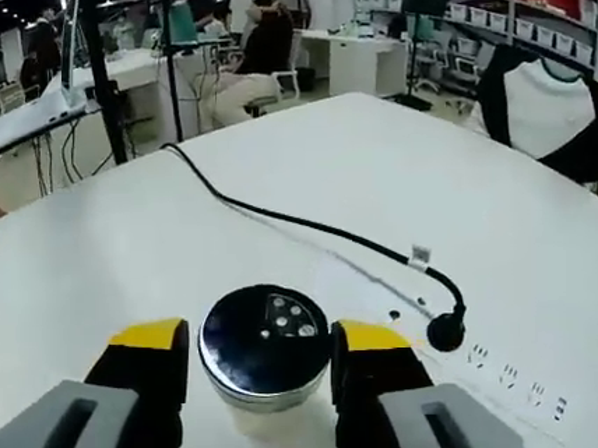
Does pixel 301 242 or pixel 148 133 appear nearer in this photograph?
pixel 301 242

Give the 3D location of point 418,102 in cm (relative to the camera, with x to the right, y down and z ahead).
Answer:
(153.9, -145.4, 323.4)

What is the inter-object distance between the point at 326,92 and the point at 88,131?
2.675 metres

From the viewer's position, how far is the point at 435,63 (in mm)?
3500

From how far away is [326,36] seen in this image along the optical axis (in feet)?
9.202

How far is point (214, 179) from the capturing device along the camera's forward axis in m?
0.424

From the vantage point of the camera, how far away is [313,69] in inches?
130.64

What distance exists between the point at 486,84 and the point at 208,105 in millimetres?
1575

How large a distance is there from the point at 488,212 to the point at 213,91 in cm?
175.8

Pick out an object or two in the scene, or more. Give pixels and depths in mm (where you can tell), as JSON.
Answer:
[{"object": "seasoning bottle", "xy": [264, 346], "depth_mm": 106}, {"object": "black cable", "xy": [338, 230]}, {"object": "white table", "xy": [514, 261]}]

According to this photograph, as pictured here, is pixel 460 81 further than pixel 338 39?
Yes

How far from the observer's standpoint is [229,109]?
1734 mm

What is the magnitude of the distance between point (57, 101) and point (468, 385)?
32.07 inches

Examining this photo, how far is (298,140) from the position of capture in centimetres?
54.2

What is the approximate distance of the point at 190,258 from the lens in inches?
11.78

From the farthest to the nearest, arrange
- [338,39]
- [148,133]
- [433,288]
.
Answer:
[338,39] > [148,133] > [433,288]

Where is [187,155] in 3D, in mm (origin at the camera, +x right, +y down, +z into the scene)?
(-196, -120, 485)

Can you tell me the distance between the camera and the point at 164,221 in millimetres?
344
